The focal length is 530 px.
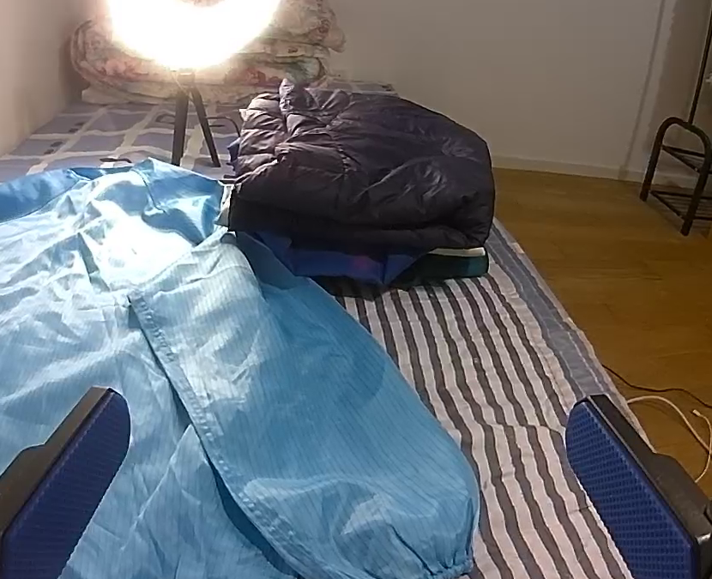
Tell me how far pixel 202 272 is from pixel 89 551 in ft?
1.130

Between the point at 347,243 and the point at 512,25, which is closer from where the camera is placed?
the point at 347,243

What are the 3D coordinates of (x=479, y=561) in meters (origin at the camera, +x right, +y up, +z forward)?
(0.092, -0.205, 0.352)

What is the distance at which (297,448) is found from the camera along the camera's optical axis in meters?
0.410

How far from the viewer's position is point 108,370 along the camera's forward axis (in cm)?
45.0

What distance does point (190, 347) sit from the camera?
486 millimetres

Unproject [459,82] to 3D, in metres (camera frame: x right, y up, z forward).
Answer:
(0.398, 0.776, 1.871)

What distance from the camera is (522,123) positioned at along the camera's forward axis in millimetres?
1999

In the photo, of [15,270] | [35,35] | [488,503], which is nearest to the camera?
[488,503]

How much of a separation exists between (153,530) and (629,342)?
1232 mm

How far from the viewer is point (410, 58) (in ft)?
5.889

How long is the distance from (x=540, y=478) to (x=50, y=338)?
1.583ft

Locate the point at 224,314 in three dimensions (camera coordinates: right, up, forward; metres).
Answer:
(-0.133, -0.026, 0.524)

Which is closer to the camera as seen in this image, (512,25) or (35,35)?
(35,35)

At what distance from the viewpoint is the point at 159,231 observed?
0.643 metres

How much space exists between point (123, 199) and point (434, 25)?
4.836ft

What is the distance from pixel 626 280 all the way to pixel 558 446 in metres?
1.242

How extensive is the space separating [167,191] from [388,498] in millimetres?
535

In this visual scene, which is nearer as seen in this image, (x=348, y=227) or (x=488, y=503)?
(x=488, y=503)

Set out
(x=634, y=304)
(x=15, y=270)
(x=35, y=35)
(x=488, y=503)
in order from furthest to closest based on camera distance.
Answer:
(x=634, y=304), (x=35, y=35), (x=15, y=270), (x=488, y=503)

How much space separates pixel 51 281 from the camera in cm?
55.0

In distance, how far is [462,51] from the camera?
1.806m

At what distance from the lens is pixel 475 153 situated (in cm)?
62.3
